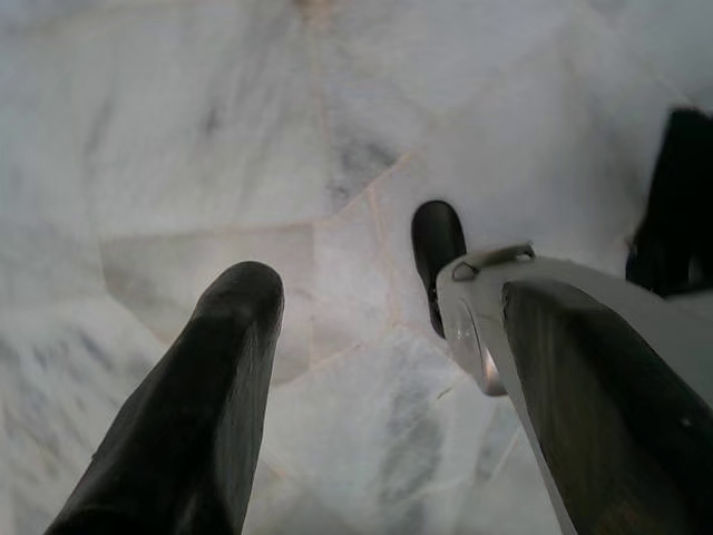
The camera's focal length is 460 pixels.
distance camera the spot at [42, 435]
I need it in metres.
Roughly 0.741m from the viewpoint.
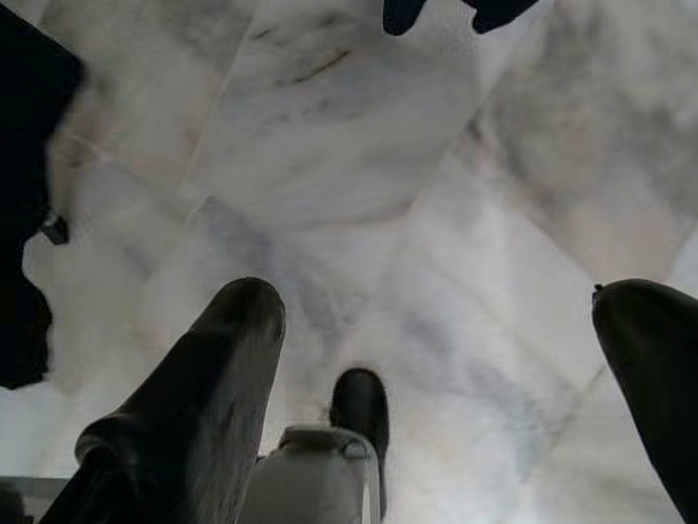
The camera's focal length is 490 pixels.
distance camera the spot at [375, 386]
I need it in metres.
Roughly 0.594m from the viewpoint.
